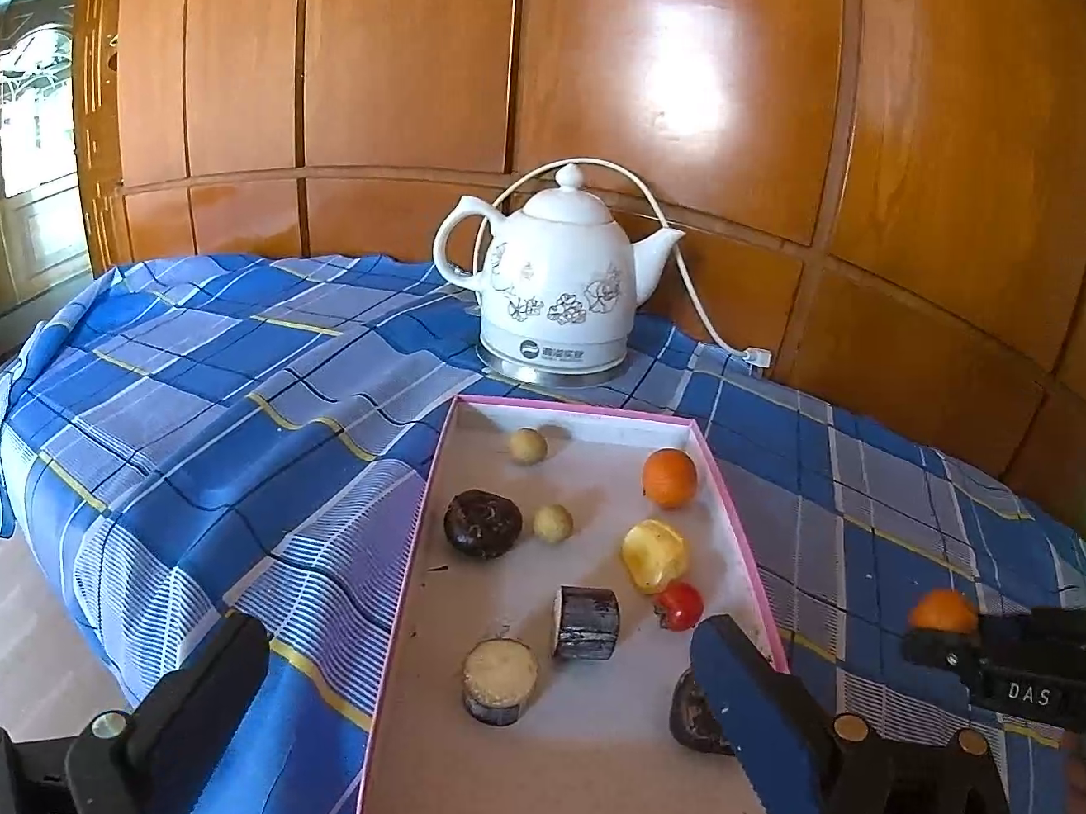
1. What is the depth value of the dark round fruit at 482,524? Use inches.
Approx. 11.0 in.
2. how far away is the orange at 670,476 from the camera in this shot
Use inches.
Approx. 12.3 in.
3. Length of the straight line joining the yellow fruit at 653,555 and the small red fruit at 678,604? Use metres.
Approx. 0.036 m.
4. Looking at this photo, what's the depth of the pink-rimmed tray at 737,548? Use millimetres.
Approx. 272 mm.
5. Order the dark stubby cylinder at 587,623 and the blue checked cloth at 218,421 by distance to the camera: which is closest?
The dark stubby cylinder.
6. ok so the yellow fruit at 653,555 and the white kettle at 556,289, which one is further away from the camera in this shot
The white kettle.
